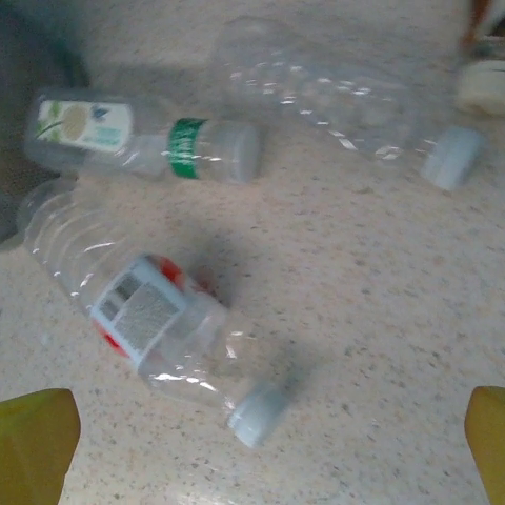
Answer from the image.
In the pointing direction, the distance still to close between the jaws and the green-banded bottle located at (137, 143) is 0.198 metres.
Only counting the approach direction, the red-labelled bottle located at (153, 316) is forward of the fingertip plane by 0.120 metres.
Measured sideways from the fingers, the position of the red-labelled bottle located at (153, 316) is 0.063 metres left.
The horizontal offset in the image from the tool tip to the green-banded bottle located at (137, 143) is 0.083 metres left.
